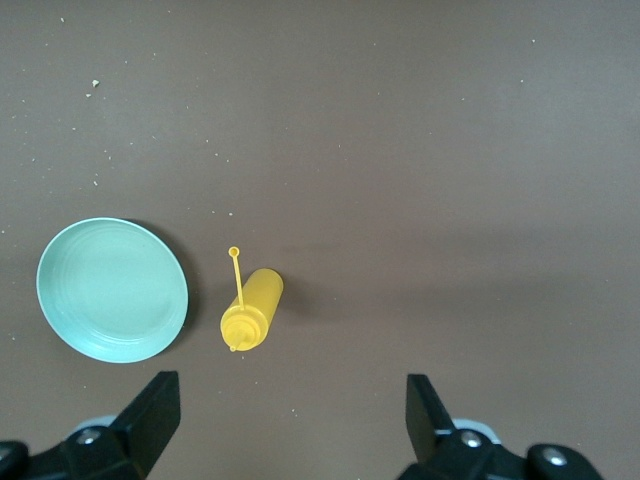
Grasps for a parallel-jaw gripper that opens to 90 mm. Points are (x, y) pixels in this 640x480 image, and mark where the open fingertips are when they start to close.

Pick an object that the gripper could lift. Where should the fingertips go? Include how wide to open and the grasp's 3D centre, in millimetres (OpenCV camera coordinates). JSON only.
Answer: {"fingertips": [[216, 313], [280, 312]], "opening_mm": 66, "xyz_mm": [-77, 74, 398]}

